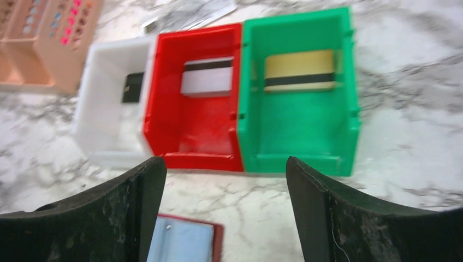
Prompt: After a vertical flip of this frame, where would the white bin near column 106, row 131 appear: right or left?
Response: left

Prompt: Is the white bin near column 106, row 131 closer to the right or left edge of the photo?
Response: left

